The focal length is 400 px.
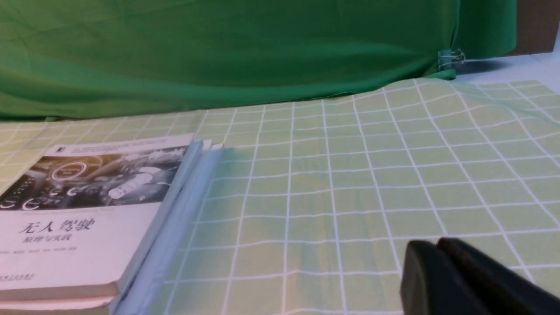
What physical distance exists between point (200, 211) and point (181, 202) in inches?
0.88

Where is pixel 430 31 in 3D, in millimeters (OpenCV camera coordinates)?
(211, -198, 592)

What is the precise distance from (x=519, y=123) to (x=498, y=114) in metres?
0.028

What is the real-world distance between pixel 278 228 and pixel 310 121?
0.217 meters

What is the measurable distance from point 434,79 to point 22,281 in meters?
0.545

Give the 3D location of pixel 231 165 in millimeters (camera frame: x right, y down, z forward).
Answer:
(-69, 1, 484)

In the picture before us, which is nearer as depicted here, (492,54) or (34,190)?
(34,190)

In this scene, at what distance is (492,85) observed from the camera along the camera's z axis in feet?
1.903

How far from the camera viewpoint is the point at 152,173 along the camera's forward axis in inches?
15.89

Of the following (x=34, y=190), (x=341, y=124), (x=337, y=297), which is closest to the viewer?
(x=337, y=297)

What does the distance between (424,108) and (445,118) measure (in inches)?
1.43

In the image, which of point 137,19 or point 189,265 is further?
point 137,19

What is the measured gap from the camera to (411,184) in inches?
15.75

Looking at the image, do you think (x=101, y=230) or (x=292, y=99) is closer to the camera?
(x=101, y=230)

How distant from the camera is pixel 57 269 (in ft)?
0.987

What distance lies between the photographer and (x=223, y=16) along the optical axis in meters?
0.581

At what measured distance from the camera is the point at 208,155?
1.623ft

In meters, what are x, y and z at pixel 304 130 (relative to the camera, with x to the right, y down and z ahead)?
(0.022, -0.047, 0.534)

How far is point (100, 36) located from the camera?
1.997ft

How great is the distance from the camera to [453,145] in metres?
0.444

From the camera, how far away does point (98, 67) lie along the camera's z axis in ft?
2.094

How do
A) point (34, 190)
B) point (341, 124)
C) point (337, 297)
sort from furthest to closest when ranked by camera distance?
point (341, 124)
point (34, 190)
point (337, 297)

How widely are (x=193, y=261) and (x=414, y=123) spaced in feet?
1.029
